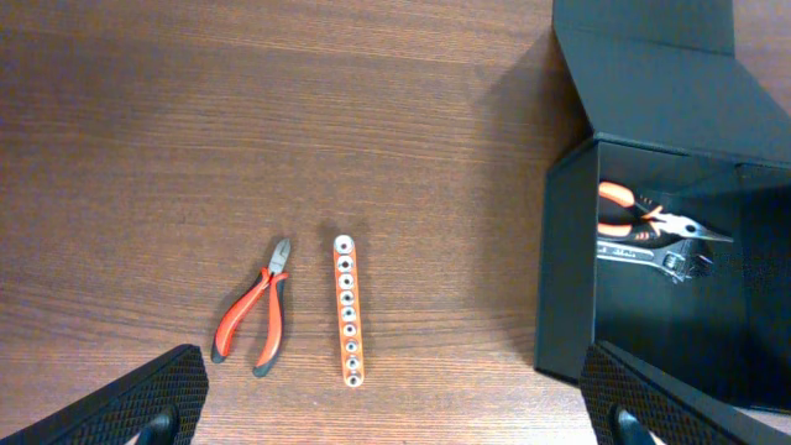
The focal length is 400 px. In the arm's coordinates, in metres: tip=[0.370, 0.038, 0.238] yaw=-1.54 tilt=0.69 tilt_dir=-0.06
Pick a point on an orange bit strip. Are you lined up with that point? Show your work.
Orange bit strip: pixel (347, 309)
Spot straight below the gripper: (374, 331)
Error right in the picture: about -0.021 m
Error up in the picture: about 0.018 m
Picture right, in the arm's axes = (cos(yaw), sin(yaw)) = (cos(-1.54), sin(-1.54)) = (0.031, -1.000)
Picture up, in the arm's axes = (-sin(yaw), cos(yaw)) = (1.000, 0.031)
Move = error right * picture right + error up * picture up = -0.021 * (0.031, -1.000) + 0.018 * (1.000, 0.031) = (0.017, 0.022) m
Goal = tip + move = (0.370, 0.038) + (0.017, 0.022) = (0.387, 0.060) m
Distance to move = sqrt(0.017^2 + 0.022^2) = 0.028 m
Lined up (within 0.02 m)? 0.028 >= 0.02, so no
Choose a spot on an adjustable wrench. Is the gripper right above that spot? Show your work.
Adjustable wrench: pixel (655, 257)
Spot straight below the gripper: (374, 331)
Error right in the picture: about 0.254 m
Error up in the picture: about 0.066 m
Picture right, in the arm's axes = (cos(yaw), sin(yaw)) = (cos(-1.54), sin(-1.54)) = (0.031, -1.000)
Picture up, in the arm's axes = (-sin(yaw), cos(yaw)) = (1.000, 0.031)
Move = error right * picture right + error up * picture up = 0.254 * (0.031, -1.000) + 0.066 * (1.000, 0.031) = (0.074, -0.252) m
Goal = tip + move = (0.370, 0.038) + (0.074, -0.252) = (0.444, -0.214) m
Distance to move = sqrt(0.074^2 + (-0.252)^2) = 0.263 m
Lined up (within 0.02 m)? 0.263 >= 0.02, so no
